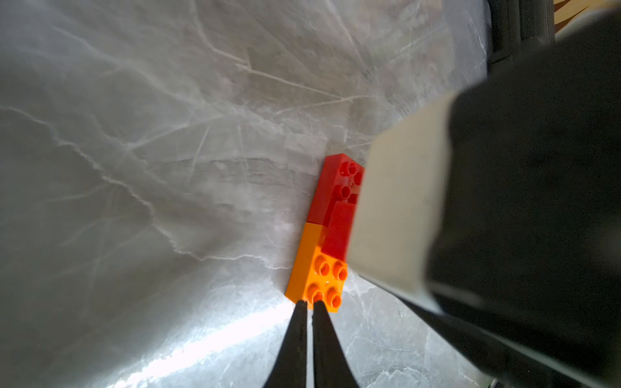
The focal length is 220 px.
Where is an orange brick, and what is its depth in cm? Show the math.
Pixel: (318, 278)
Edge pixels: (295, 261), (346, 275)
Size in pixels = sqrt((346 - 295)**2 + (275 - 261)**2) = 53 px
Actual size ~ 3.6 cm
Distance = focal length * actual size / size in pixels = 220 * 3.6 / 53 = 14.9 cm
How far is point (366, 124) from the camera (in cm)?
19.6
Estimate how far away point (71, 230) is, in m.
0.089
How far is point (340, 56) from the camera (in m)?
0.179
